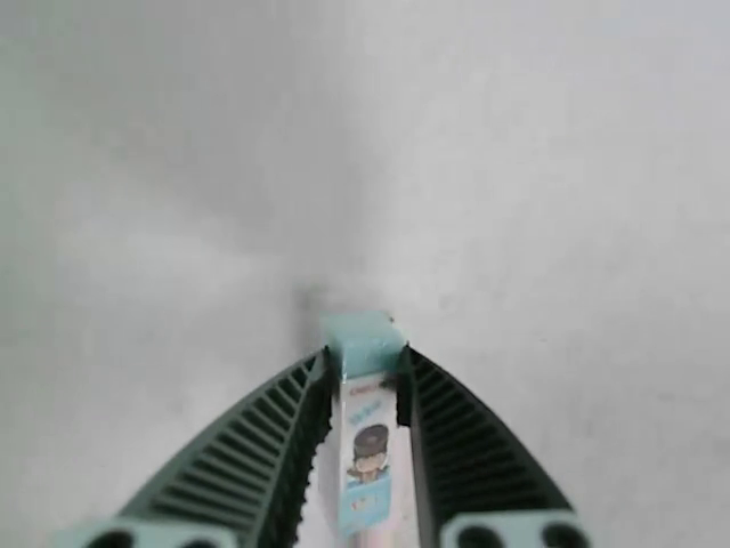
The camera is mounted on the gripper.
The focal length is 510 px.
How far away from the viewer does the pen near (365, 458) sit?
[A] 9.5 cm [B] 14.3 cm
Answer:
B
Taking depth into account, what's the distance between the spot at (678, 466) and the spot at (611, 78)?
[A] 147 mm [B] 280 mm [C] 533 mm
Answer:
A
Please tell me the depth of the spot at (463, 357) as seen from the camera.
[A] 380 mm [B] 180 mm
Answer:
B
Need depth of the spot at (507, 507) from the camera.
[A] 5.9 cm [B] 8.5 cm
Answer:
B
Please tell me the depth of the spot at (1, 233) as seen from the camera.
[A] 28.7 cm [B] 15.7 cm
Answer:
B
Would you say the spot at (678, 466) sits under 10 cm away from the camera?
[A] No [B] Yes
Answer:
A
